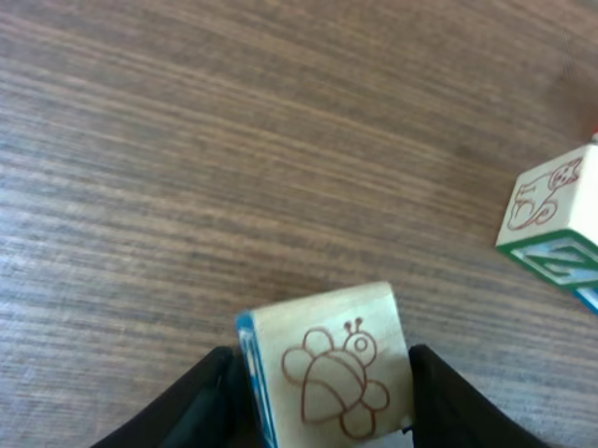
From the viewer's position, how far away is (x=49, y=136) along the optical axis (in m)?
0.110

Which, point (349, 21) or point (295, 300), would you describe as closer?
point (295, 300)

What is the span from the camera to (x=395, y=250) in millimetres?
128

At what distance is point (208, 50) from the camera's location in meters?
0.128

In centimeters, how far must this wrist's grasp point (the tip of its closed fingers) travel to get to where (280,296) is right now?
2.6

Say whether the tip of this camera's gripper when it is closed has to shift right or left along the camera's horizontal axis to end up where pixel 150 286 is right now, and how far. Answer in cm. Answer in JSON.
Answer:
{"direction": "left", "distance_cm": 4.4}

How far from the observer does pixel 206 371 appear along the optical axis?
3.15 inches

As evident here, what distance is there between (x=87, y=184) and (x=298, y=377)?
0.075 metres

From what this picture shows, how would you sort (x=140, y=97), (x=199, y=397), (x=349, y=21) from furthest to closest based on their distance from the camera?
1. (x=349, y=21)
2. (x=140, y=97)
3. (x=199, y=397)

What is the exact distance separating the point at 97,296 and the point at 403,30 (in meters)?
0.137

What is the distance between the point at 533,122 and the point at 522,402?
0.350ft

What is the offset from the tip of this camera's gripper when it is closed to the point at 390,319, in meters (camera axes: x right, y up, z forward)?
(0.014, 0.013, -0.009)

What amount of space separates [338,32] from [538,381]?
13.8 cm

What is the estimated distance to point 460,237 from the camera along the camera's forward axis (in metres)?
0.135

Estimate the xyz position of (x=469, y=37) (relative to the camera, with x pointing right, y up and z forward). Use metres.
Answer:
(0.069, 0.076, 0.160)

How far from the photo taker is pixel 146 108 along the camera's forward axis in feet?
0.390

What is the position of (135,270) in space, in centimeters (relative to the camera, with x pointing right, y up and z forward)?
(-4.2, -1.2, 10.7)

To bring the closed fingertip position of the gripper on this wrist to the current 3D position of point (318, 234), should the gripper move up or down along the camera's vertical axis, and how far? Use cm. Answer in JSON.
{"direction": "up", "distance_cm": 3.1}

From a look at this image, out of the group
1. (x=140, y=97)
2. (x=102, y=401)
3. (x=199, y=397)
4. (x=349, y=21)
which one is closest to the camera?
(x=199, y=397)

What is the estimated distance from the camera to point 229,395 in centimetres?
9.1

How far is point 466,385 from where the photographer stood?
7.0 cm

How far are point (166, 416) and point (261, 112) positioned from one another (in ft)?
0.300

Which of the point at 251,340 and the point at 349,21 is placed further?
the point at 349,21

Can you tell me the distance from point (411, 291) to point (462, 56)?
0.321 ft

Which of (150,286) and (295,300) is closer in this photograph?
(295,300)

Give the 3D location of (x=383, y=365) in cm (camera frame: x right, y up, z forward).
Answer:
(1.8, -3.0, 8.3)

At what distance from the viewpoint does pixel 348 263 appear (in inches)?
4.82
